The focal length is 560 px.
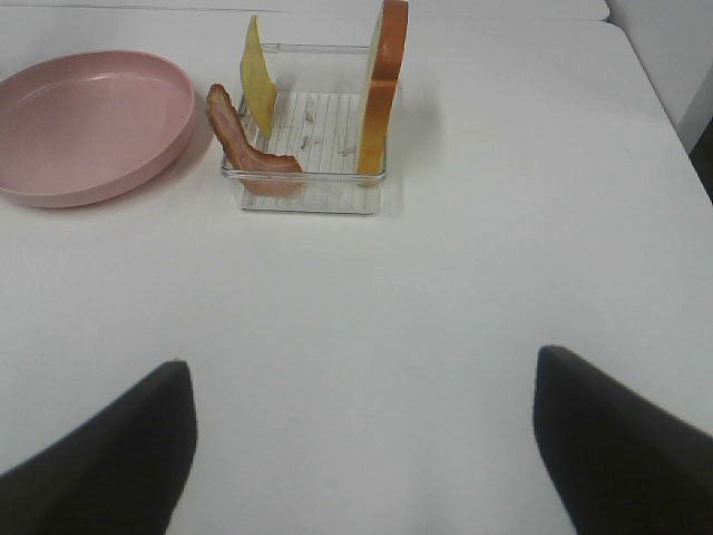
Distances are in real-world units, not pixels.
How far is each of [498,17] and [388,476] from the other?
0.556m

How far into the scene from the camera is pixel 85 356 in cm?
38.9

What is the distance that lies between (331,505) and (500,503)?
99 mm

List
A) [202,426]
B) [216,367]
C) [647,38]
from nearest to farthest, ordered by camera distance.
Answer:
[202,426], [216,367], [647,38]

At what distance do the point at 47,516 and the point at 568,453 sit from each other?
85 millimetres

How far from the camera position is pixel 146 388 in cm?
9.9

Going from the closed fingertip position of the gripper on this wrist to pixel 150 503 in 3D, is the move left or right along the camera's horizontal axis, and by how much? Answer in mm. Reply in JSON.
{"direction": "left", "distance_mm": 35}

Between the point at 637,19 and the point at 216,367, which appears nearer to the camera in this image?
the point at 216,367

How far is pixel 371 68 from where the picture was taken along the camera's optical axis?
0.433 m

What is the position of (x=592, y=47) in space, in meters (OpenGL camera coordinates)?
(0.266, 0.226, -0.635)

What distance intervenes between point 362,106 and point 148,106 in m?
0.228

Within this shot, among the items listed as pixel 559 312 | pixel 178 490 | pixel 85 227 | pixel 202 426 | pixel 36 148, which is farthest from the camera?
pixel 36 148

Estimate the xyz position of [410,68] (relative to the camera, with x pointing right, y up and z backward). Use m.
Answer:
(0.059, 0.195, -0.610)

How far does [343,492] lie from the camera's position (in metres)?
0.332

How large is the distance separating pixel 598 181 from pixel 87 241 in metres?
0.440

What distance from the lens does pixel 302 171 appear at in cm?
48.3

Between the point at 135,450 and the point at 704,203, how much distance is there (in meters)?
0.520

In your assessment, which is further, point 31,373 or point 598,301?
point 598,301

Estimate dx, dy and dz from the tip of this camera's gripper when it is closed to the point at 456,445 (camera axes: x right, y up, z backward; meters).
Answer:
(0.062, -0.092, -0.229)

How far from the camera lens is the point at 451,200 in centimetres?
48.5

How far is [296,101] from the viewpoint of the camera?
574mm

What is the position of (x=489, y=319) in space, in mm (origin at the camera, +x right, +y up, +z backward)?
(97, -52, -408)

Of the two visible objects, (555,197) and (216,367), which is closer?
(216,367)

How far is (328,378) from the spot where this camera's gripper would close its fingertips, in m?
0.265

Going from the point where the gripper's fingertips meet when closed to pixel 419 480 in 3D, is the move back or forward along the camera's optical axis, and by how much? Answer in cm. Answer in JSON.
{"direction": "forward", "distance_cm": 21.5}

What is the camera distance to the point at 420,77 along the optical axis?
23.60 inches

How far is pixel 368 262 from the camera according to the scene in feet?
1.450
